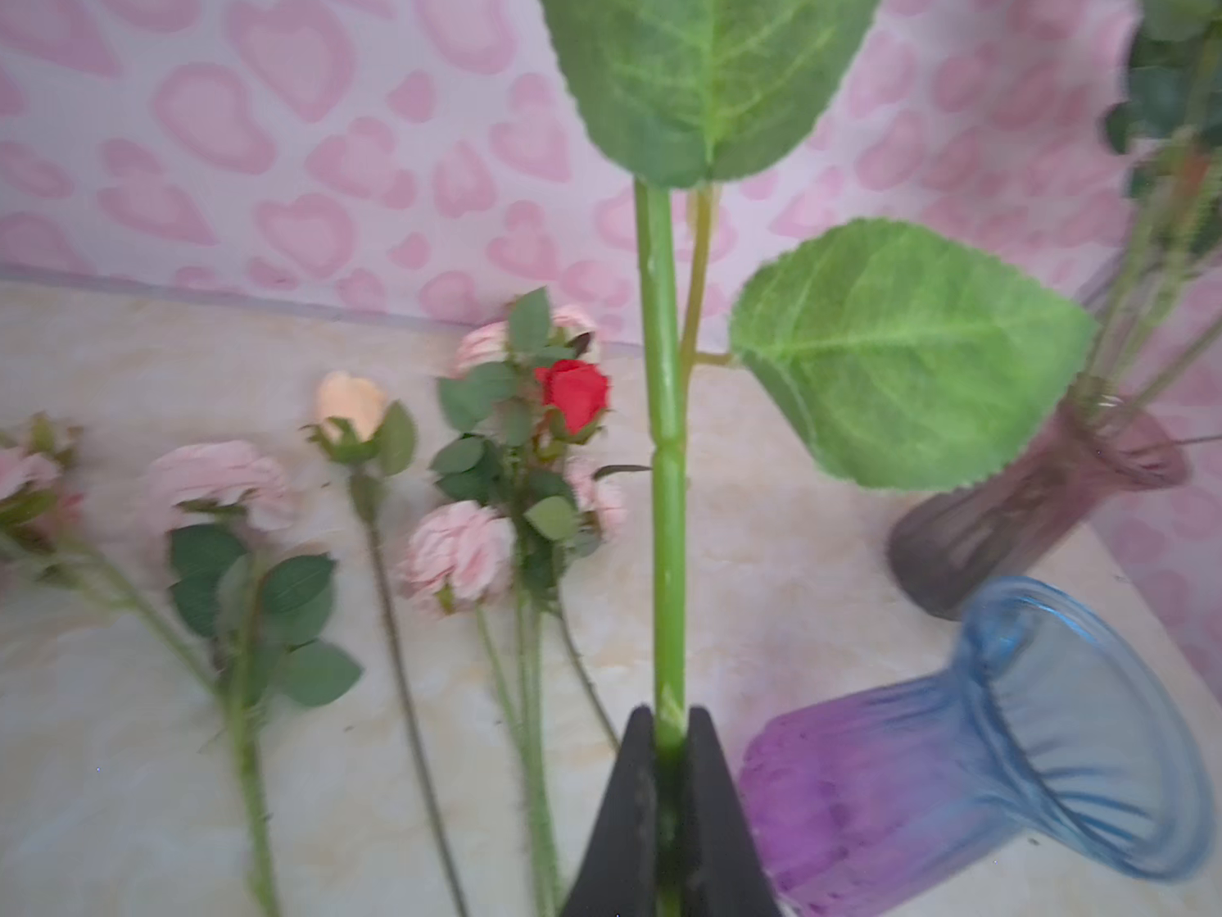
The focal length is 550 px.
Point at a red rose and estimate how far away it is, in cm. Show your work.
Position in the image: (574, 382)
Edge pixels: (554, 363), (595, 416)
Size in pixels = √((595 − 554)² + (416 − 363)²) = 67 px
Real size ≈ 4.8 cm
Distance from the camera = focal length × real size ÷ size in pixels = 550 × 4.8 ÷ 67 = 39.4 cm
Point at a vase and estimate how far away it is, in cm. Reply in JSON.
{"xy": [978, 533], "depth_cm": 45.4}
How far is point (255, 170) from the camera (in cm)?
42.3
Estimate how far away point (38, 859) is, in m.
0.243
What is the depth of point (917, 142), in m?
0.531
